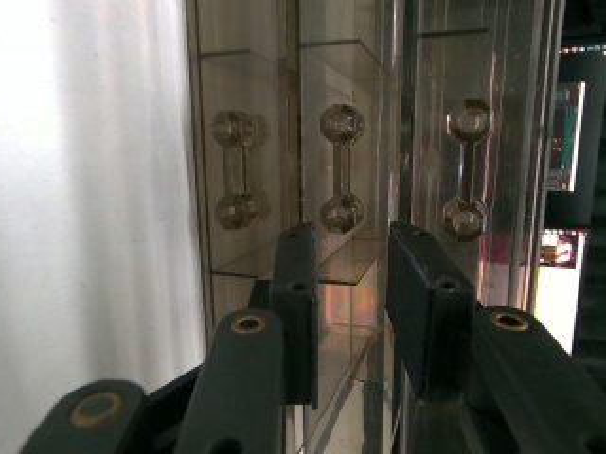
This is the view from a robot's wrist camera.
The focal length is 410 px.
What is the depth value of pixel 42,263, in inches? 3.6 inches
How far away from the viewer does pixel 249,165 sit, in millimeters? 129 millimeters
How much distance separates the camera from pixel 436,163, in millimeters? 111 millimeters
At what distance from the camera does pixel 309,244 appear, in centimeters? 9.2 centimeters
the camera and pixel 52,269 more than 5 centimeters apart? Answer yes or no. Yes
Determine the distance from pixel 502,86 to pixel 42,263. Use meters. 0.117 meters
